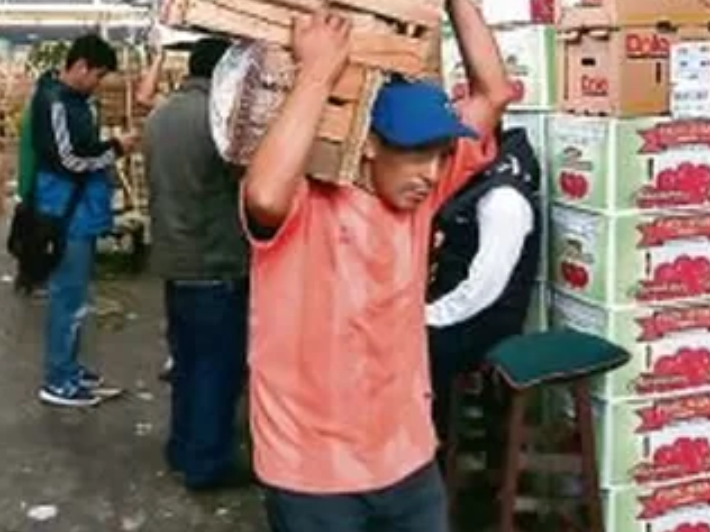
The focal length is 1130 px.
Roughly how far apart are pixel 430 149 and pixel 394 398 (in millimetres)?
689

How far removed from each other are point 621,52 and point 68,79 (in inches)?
152

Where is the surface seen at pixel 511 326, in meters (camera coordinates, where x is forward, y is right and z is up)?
(5.08, 0.69, -0.27)

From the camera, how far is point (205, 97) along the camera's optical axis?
6.14 metres

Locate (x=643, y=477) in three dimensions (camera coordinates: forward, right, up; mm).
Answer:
(5017, 1258, -922)

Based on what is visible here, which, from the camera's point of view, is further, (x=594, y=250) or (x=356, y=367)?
(x=594, y=250)

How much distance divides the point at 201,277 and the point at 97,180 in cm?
182

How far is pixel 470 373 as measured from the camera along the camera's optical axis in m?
5.30

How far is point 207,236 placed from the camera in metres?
5.95

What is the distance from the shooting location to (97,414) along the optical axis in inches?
292

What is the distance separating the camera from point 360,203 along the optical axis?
118 inches

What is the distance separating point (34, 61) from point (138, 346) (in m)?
11.9

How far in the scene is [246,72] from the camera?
294 centimetres

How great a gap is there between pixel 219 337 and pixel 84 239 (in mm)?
1768

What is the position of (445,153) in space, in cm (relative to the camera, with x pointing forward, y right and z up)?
(309, 25, 31)

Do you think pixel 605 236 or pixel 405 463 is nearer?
pixel 405 463

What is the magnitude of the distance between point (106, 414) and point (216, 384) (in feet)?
5.46

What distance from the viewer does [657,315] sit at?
16.3ft

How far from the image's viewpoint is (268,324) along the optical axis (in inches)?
121

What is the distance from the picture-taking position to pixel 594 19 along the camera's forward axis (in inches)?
194
